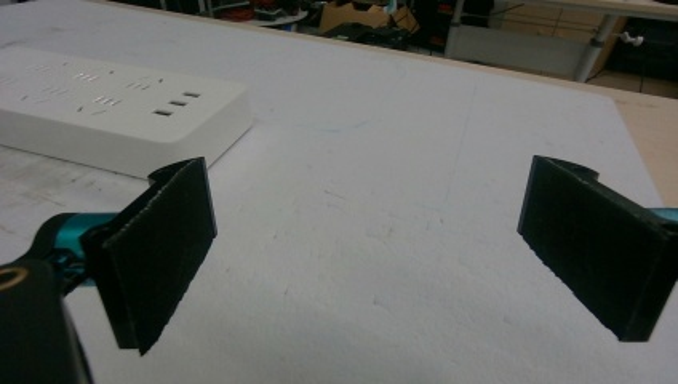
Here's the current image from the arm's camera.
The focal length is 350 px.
Question: What's the spatial distance between pixel x=155, y=300 and pixel x=279, y=42?
A. 16 in
B. 8 in
C. 34 in
Answer: A

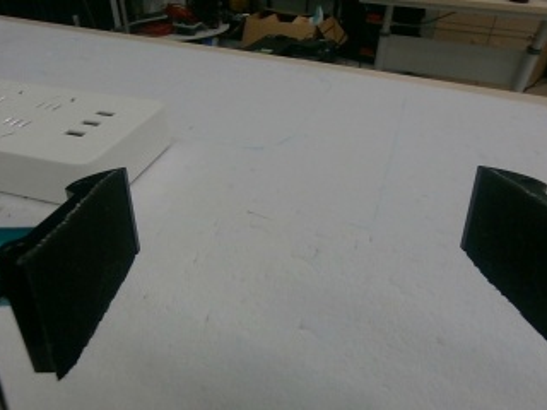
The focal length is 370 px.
Question: What's the spatial distance between pixel x=421, y=96 and pixel x=194, y=286?
A. 12 in
B. 16 in
Answer: A

